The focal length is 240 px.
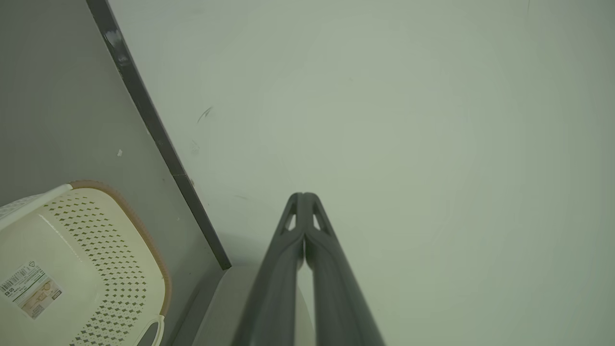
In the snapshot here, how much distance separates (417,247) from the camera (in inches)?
26.61

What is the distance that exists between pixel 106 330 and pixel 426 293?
2.832ft

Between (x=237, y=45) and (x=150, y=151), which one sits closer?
(x=237, y=45)

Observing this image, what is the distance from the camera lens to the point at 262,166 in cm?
60.0

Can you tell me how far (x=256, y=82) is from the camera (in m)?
0.495

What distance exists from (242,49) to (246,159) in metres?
0.255

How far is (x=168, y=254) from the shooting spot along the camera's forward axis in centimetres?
59.6

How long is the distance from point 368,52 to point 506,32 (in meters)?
0.245

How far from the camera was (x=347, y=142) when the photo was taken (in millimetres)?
542

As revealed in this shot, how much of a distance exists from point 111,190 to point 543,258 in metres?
1.058

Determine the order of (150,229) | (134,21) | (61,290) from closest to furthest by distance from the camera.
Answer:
(61,290)
(134,21)
(150,229)

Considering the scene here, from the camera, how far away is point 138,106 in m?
0.541

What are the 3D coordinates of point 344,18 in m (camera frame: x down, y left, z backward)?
(-0.267, -0.068, -0.422)

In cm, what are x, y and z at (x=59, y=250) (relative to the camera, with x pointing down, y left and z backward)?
(14.1, 40.6, -35.3)

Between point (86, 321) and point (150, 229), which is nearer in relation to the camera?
point (86, 321)

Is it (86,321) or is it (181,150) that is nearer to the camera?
(86,321)

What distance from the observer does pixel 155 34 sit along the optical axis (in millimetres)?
465

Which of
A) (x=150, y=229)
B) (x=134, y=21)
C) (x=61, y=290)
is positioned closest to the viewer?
(x=61, y=290)

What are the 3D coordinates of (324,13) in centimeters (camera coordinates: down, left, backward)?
(-27.7, -3.1, -42.0)

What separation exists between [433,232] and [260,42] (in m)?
0.646

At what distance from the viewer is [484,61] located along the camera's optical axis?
1.390 feet

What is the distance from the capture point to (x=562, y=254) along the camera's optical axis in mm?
623

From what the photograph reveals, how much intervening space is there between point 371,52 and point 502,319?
3.449 feet
